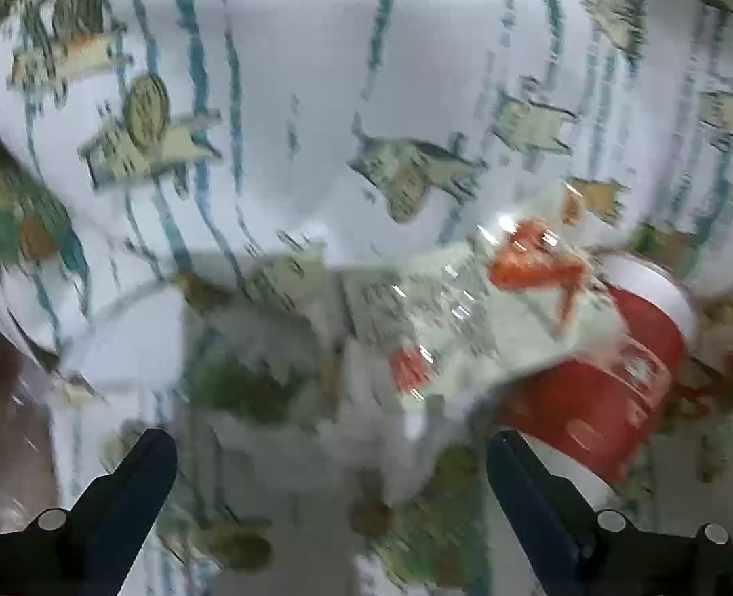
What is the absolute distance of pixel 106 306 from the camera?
14.7cm

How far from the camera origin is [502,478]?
97 millimetres

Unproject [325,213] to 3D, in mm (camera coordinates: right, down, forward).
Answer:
(-17, -34, 168)

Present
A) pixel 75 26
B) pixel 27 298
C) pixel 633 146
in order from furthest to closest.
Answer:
pixel 633 146 > pixel 27 298 > pixel 75 26

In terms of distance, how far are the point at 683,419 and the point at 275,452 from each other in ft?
0.87

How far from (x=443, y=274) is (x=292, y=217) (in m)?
0.07

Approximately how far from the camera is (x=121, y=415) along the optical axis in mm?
169

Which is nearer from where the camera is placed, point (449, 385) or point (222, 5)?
point (222, 5)

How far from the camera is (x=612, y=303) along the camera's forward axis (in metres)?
0.15

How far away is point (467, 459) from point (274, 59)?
7.57 inches

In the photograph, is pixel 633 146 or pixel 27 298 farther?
pixel 633 146

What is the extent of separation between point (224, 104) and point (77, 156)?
52 millimetres

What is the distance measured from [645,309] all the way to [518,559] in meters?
0.14

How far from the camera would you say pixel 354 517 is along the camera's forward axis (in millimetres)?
177

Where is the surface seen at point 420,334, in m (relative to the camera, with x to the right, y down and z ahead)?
(0.024, 0.016, 0.187)

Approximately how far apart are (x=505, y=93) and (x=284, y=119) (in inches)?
3.22

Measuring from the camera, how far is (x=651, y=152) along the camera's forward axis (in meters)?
0.17

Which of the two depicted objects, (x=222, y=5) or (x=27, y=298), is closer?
(x=222, y=5)

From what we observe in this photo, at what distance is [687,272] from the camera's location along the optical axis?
0.18m

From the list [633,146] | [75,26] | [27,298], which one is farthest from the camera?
[633,146]

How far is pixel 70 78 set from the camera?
95 millimetres

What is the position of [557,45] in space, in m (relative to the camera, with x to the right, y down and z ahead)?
(0.078, -0.101, 0.132)

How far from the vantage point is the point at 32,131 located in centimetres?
9.4
